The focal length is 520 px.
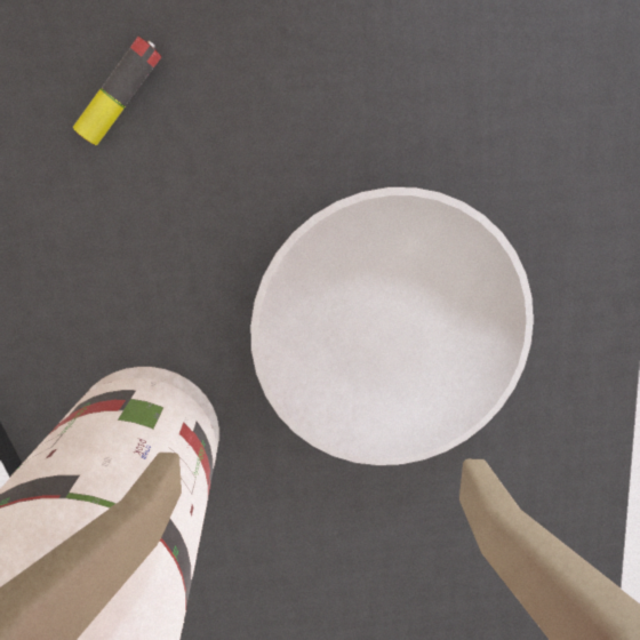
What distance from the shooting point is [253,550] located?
10.49 inches

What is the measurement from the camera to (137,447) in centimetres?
17.0

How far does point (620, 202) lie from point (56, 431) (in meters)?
0.257

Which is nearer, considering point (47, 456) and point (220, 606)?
point (47, 456)

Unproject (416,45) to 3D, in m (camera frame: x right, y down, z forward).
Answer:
(0.040, -0.114, 0.217)

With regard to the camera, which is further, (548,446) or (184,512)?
(548,446)

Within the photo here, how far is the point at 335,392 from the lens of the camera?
242 mm

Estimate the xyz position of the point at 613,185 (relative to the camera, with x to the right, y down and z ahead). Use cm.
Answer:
(13.5, -6.2, 24.0)

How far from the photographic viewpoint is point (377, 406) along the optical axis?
24.5 cm

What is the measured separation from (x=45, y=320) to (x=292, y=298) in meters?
0.109

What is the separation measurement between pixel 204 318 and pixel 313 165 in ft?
0.273

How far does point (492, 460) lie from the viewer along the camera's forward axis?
0.268 metres

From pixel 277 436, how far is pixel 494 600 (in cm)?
15.8

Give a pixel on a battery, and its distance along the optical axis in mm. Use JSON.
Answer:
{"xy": [117, 90], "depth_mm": 201}

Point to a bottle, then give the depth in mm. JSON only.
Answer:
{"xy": [102, 476], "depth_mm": 149}

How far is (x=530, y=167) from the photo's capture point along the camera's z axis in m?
0.234

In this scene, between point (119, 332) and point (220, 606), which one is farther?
point (220, 606)

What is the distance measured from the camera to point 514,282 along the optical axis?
0.219 meters

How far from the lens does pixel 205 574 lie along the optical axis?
26.7 cm

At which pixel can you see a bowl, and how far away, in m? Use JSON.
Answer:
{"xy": [392, 326], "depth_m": 0.241}
